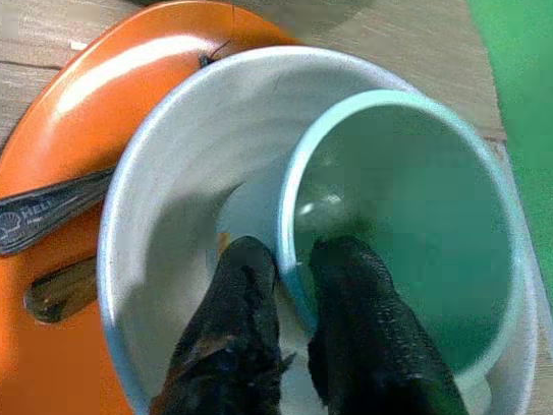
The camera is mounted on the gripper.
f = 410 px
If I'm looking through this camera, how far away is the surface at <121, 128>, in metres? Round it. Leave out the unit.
0.17

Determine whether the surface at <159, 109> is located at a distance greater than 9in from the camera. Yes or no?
no

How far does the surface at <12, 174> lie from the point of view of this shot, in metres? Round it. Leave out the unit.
0.15

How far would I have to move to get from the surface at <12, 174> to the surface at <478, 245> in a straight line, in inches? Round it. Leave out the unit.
6

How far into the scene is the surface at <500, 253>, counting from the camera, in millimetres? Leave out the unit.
120

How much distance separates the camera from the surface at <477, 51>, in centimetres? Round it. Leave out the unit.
31

